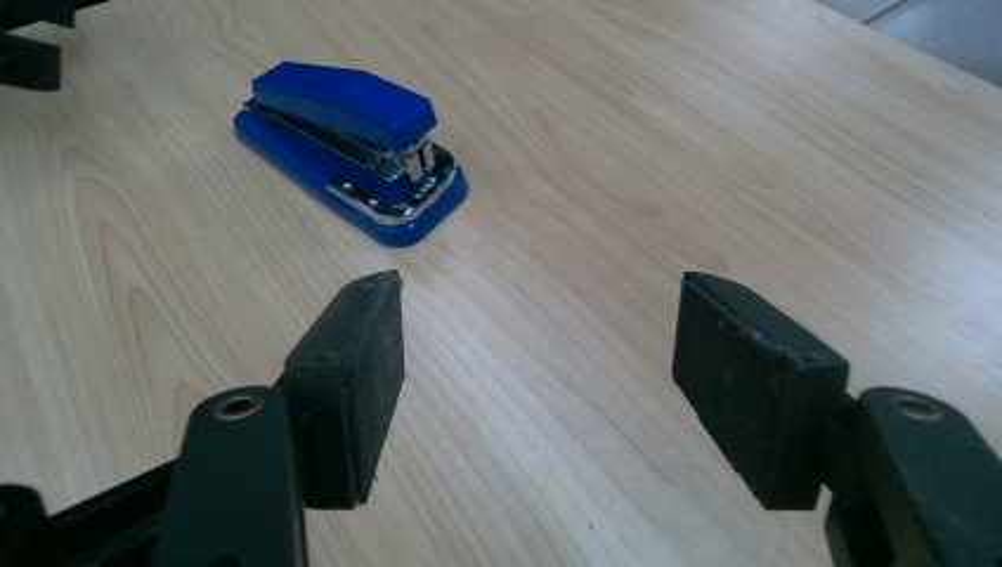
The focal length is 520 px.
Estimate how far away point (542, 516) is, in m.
0.182
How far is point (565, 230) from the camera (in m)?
0.254
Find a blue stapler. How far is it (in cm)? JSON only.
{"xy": [339, 124], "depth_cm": 22.8}
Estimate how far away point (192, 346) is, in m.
0.217
